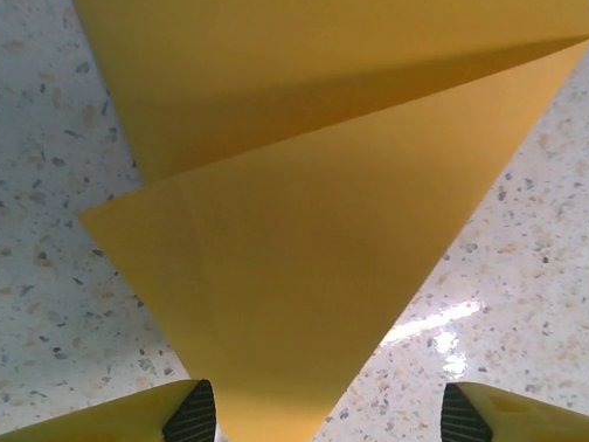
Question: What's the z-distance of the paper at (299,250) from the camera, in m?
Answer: 0.118 m

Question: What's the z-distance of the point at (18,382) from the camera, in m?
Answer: 0.119 m

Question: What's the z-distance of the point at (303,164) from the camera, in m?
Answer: 0.116 m

